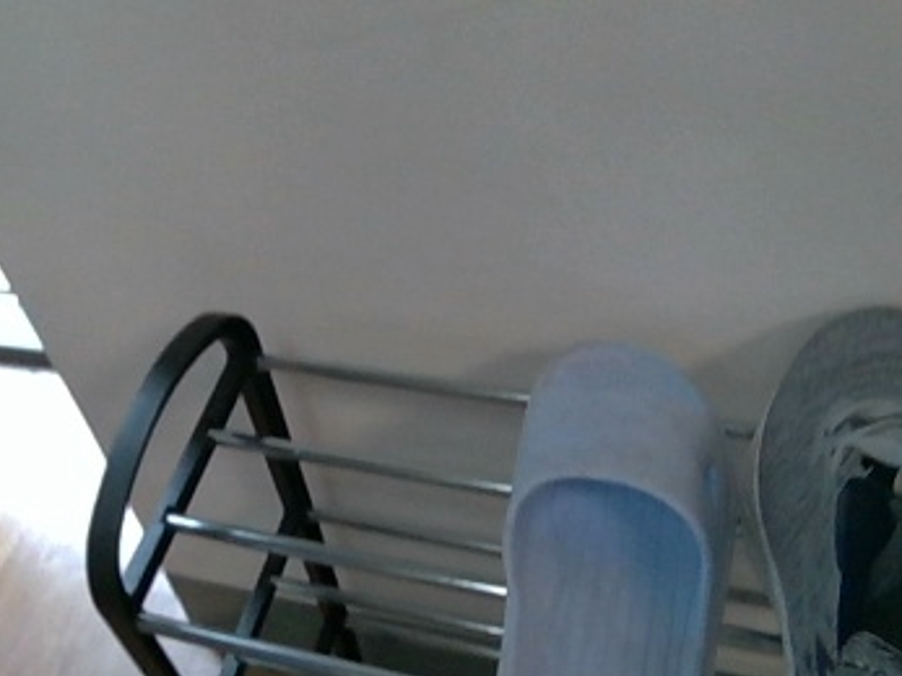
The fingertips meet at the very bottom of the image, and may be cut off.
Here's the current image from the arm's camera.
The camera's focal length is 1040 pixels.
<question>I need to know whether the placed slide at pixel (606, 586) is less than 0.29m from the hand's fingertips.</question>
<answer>no</answer>
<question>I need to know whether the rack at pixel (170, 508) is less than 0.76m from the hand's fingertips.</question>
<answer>yes</answer>
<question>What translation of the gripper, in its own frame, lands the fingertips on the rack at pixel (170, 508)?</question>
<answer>left by 0.087m / down by 0.234m / forward by 0.367m</answer>
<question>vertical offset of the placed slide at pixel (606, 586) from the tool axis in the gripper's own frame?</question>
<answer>down by 0.215m</answer>
